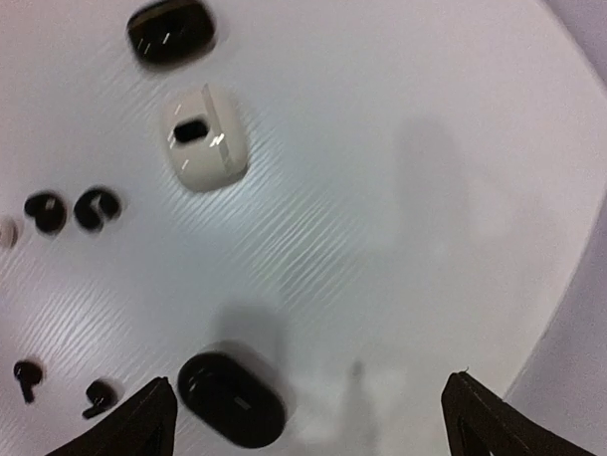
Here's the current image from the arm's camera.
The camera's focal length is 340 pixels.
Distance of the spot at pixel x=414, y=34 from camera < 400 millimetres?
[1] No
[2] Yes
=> [2] Yes
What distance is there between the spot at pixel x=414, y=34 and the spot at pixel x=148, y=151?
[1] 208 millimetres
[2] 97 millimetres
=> [1] 208 millimetres
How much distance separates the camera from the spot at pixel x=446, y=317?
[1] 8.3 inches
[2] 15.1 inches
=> [1] 8.3 inches
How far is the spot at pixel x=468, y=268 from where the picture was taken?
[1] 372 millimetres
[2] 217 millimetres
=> [2] 217 millimetres
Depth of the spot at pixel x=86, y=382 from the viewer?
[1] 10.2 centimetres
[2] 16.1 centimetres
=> [2] 16.1 centimetres
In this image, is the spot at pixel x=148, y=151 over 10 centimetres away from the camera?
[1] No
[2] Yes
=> [2] Yes
